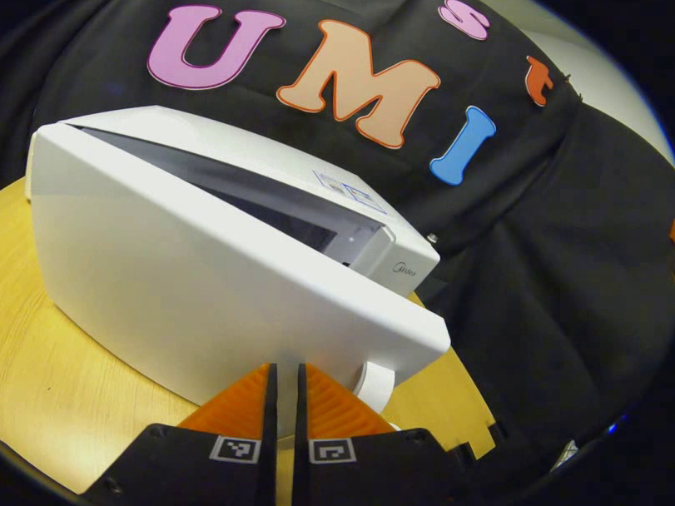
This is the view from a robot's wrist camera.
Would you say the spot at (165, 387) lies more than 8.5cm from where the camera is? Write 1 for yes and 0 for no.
1
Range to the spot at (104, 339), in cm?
15.5cm
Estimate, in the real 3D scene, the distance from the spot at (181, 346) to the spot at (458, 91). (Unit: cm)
83.9cm
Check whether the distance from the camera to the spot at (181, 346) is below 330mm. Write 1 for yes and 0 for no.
1
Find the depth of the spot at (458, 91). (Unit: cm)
55.2cm
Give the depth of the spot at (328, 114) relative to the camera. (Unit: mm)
530mm
